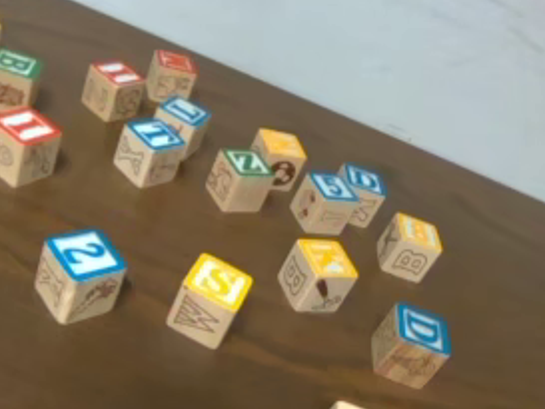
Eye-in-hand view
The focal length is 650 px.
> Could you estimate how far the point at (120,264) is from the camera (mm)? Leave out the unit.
302
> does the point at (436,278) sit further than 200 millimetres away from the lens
yes
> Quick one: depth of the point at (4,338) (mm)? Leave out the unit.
280
